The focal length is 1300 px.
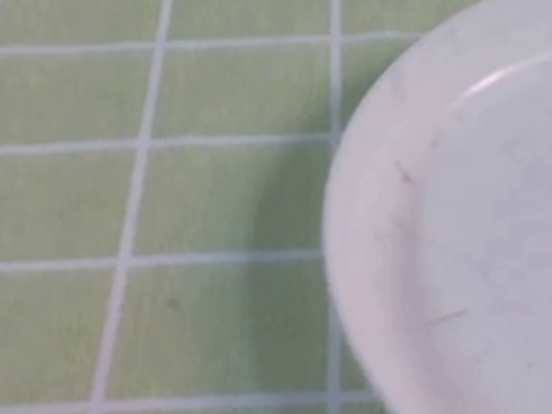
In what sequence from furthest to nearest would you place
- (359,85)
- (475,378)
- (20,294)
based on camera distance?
1. (359,85)
2. (20,294)
3. (475,378)

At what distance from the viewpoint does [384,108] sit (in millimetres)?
305

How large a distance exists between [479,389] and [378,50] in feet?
0.385

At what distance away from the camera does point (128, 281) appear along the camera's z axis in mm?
297

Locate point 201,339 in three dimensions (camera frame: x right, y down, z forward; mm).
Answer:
(-16, 28, 282)

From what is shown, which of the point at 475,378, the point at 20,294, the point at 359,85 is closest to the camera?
the point at 475,378

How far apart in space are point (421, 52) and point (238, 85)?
5.3cm

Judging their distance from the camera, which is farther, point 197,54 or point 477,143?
point 197,54

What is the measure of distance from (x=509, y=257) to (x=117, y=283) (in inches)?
3.44

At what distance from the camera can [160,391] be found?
0.274m

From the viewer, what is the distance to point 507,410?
0.844ft

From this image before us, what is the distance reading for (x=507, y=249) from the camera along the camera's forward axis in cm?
28.8

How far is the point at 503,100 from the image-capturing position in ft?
1.052

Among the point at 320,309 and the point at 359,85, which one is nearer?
the point at 320,309

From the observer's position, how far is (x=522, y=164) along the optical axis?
1.004 feet

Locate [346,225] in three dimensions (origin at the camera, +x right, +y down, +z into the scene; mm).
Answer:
(15, 4, 280)

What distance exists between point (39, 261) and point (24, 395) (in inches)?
1.47

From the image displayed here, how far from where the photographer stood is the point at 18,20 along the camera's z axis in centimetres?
37.2

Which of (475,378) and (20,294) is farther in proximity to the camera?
(20,294)

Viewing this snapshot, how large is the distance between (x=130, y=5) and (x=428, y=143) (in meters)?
0.108

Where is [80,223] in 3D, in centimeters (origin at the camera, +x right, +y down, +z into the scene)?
(-4.5, 0.4, 31.1)

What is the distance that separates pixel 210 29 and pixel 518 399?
5.89 inches

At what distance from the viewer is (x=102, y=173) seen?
0.323m
